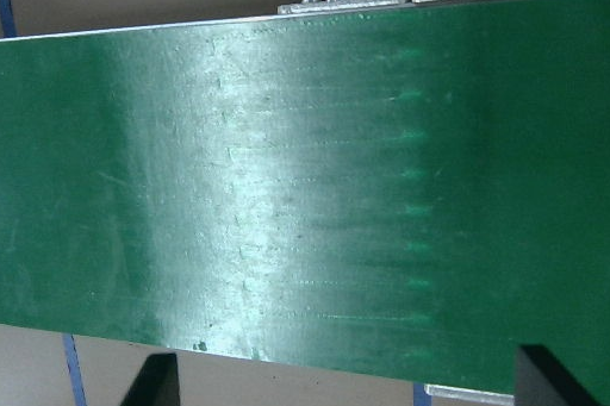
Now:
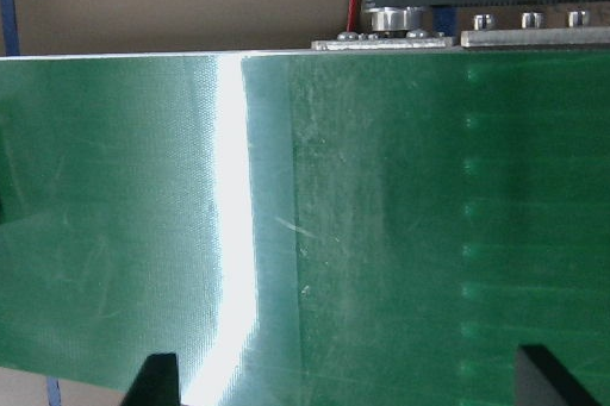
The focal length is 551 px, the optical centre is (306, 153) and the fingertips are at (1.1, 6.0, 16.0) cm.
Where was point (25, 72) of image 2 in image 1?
[20, 52]
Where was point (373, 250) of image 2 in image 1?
[347, 198]
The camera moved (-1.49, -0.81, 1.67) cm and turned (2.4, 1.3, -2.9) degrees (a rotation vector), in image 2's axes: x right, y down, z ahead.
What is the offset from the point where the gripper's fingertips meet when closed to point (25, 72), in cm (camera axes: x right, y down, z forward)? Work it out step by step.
Same point in image 1: (20, 52)
Lens distortion: small
Without the rotation = (20, 52) rotated by (-2.4, -1.3, 2.9) degrees = (11, 60)
Disparity in x = 11 - 25 = -14 px
Pixels from centre = 11 - 306 = -295 px
Depth = (focal length * move right - pixels from centre * move ahead) / disparity = (551 * (-1.49) - (-295) * 1.67) / (-14) = (-820.99 - (-492.65)) / (-14) = -328.34 / (-14) = 23.5 cm
Right of the camera = (x - centre x) * depth / focal length = (25 - 306) * 23.5 / 551 = -12.0 cm
Down from the camera = (y - centre y) * depth / focal length = (72 - 153) * 23.5 / 551 = -3.5 cm
From the fingertips = (right, down, depth) - fingertips = (-12.0, -3.5, 23.5) - (1.1, 6.0, 16.0) = (-13.1, -9.5, 7.5) cm
Would closing now pinch that exact spot? no
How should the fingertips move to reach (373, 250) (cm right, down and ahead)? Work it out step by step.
Same point in image 1: (347, 198)
Lens distortion: small
Without the rotation = (347, 198) rotated by (-2.4, -1.3, 2.9) degrees = (332, 223)
Disparity in x = 332 - 373 = -41 px
Pixels from centre = 332 - 306 = 26 px
Depth = (focal length * move right - pixels from centre * move ahead) / disparity = (551 * (-1.49) - 26 * 1.67) / (-41) = (-820.99 - 43.42) / (-41) = -864.41 / (-41) = 21.1 cm
Right of the camera = (x - centre x) * depth / focal length = (373 - 306) * 21.1 / 551 = 2.6 cm
Down from the camera = (y - centre y) * depth / focal length = (250 - 153) * 21.1 / 551 = 3.7 cm
From the fingertips = (right, down, depth) - fingertips = (2.6, 3.7, 21.1) - (1.1, 6.0, 16.0) = (1.5, -2.3, 5.1) cm
Would closing now pinch that exact spot? no
